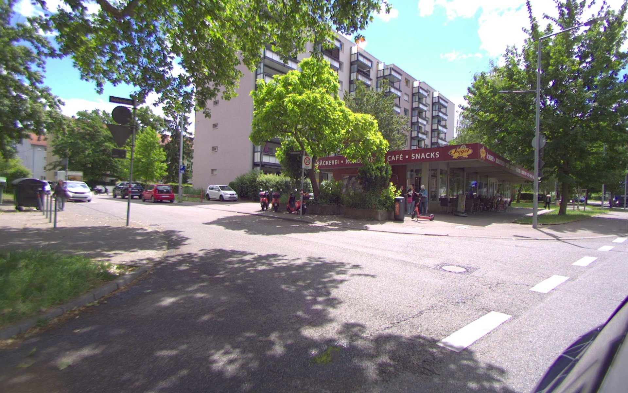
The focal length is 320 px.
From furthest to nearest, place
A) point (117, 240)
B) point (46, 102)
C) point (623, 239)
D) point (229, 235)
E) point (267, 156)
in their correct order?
1. point (267, 156)
2. point (46, 102)
3. point (623, 239)
4. point (229, 235)
5. point (117, 240)

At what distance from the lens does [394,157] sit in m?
19.3

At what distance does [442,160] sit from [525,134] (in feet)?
16.6

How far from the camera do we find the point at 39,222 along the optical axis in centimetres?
1076

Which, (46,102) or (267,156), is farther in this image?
(267,156)

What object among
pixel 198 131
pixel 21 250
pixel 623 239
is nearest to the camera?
pixel 21 250

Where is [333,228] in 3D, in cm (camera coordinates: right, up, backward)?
(87, -130, -1220)

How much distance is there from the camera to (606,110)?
17298 mm

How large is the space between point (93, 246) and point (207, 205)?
15.6 meters

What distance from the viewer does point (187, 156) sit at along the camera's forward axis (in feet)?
250

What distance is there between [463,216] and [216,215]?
502 inches

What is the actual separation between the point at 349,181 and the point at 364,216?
953cm

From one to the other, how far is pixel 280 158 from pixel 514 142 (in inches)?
577

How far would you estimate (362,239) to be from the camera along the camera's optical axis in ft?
32.2

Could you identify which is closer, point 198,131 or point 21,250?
point 21,250

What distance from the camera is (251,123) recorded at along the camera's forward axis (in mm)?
17263

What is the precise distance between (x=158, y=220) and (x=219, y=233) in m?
4.48

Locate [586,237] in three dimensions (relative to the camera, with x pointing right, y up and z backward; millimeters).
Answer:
(9886, -1533, -11607)

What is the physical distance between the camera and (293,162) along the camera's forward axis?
20471 mm

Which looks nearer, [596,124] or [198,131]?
[596,124]

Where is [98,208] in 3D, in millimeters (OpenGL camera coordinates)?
(-12180, -856, -18751)

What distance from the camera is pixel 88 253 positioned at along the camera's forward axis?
22.3ft

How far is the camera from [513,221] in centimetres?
1617
